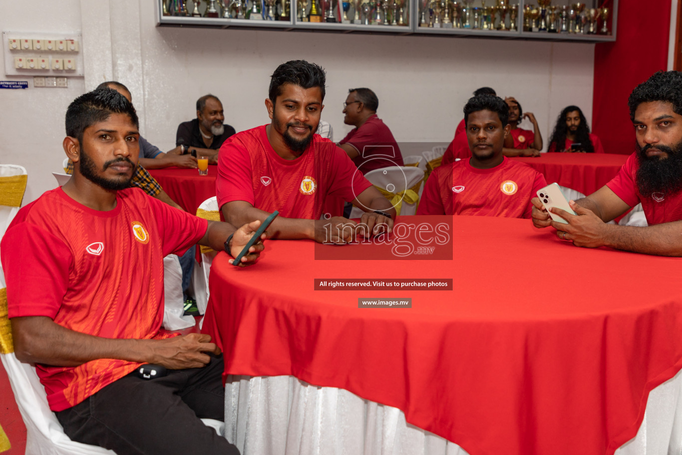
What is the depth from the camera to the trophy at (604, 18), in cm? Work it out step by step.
Edge pixels: (604, 6), (604, 34)
Physical span parallel to the image plane ≈ 31.5 cm
Span in pixels = 34 - 6 = 28 px
Focal length ≈ 570 px
Distance from the camera = focal length · physical span / span in pixels = 570 · 31.5 / 28 = 641.2 cm
